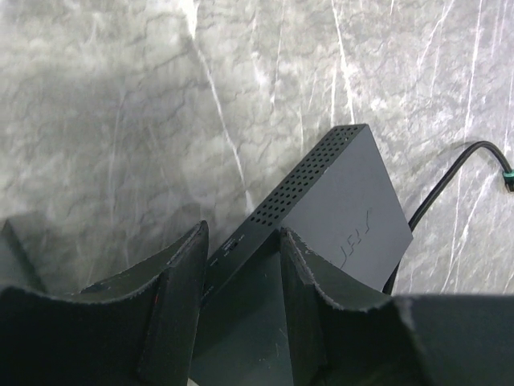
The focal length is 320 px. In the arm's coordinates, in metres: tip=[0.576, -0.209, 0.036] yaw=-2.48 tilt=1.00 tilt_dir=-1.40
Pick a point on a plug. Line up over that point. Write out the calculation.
Plug: pixel (507, 176)
Going straight down, the gripper lands at: (225, 227)
Error right in the picture ≈ 0.400 m
Error up in the picture ≈ 0.033 m
Picture right, in the arm's axes = (cos(yaw), sin(yaw)) = (cos(-2.48), sin(-2.48)) = (-0.789, -0.614)
Picture up, in the arm's axes = (-sin(yaw), cos(yaw)) = (0.614, -0.789)
Move = error right × picture right + error up × picture up = 0.400 × (-0.789, -0.614) + 0.033 × (0.614, -0.789) = (-0.295, -0.272) m
Target = tip + move = (0.576, -0.209) + (-0.295, -0.272) = (0.281, -0.481) m
Length of the move = √((-0.295)² + (-0.272)²) = 0.401 m
Lined up already (within 0.02 m)? 0.401 ≥ 0.02, so no
